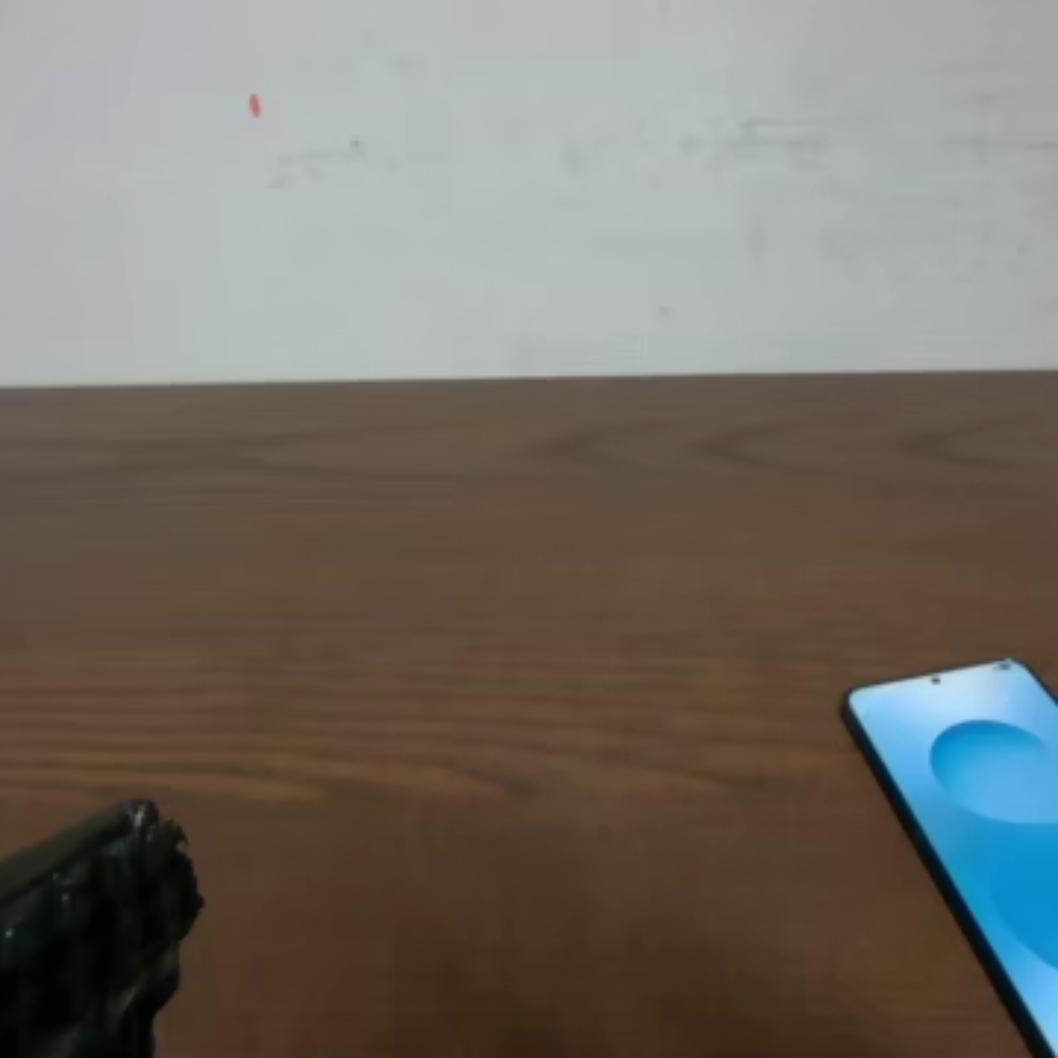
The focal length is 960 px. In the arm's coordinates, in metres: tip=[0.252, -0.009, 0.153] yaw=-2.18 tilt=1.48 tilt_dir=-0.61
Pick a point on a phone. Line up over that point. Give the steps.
Phone: pixel (997, 774)
Where the gripper would land: below the picture
Error right in the picture ≈ 0.113 m
Error up in the picture ≈ 0.162 m
Picture right, in the arm's axes = (cos(yaw), sin(yaw)) = (cos(-2.18), sin(-2.18)) = (-0.572, -0.820)
Picture up, in the arm's axes = (-sin(yaw), cos(yaw)) = (0.820, -0.572)
Move = error right * picture right + error up * picture up = 0.113 * (-0.572, -0.820) + 0.162 * (0.820, -0.572) = (0.068, -0.185) m
Goal = tip + move = (0.252, -0.009) + (0.068, -0.185) = (0.320, -0.194) m
Distance to move = sqrt(0.068^2 + (-0.185)^2) = 0.197 m
Lined up before moving (within 0.02 m)? 0.197 >= 0.02, so no
